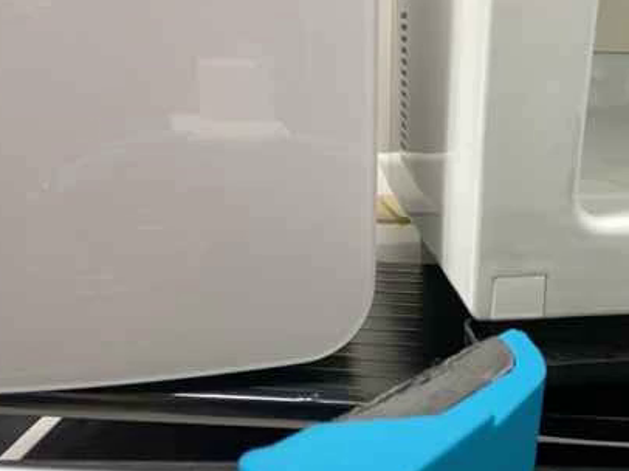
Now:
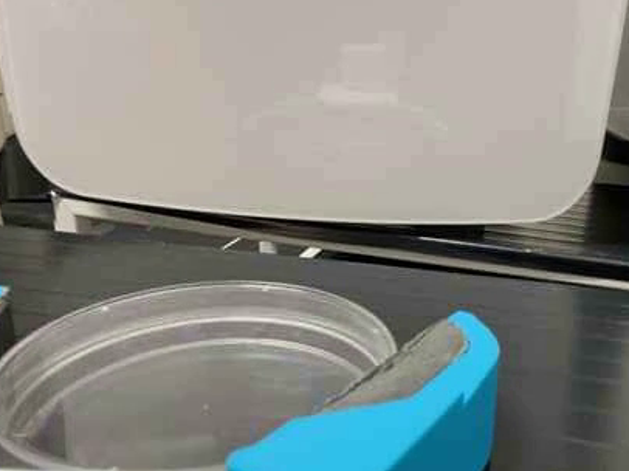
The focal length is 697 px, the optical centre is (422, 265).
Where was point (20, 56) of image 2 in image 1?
out of view
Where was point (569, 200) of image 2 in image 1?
[346, 336]
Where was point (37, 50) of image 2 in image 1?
out of view
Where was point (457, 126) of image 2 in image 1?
[196, 267]
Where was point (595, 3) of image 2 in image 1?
[335, 122]
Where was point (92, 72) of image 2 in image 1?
out of view
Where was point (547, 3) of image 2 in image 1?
[278, 125]
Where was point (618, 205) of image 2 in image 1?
[423, 307]
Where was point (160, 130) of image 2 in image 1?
out of view
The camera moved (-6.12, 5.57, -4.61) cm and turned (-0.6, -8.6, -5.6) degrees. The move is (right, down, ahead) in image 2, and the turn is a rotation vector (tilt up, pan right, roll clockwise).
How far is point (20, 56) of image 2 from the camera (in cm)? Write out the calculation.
In image 1: out of view, so can't triangulate
Depth by eye ≈ 32.6 cm
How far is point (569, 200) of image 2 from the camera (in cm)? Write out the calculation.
In image 1: (346, 336)
Lens distortion: small
Without the rotation = (346, 336) rotated by (0.6, 8.6, 5.6) degrees = (445, 326)
Parallax in y = 326 - 200 = 126 px
Pixels from centre = 326 - 265 = 61 px
Depth = (focal length × move down - pixels from centre × move ahead) / parallax = (697 × 5.57 - 61 × (-4.61)) / 126 = (3882.29 - (-281.21)) / 126 = 4163.5 / 126 = 33.0 cm
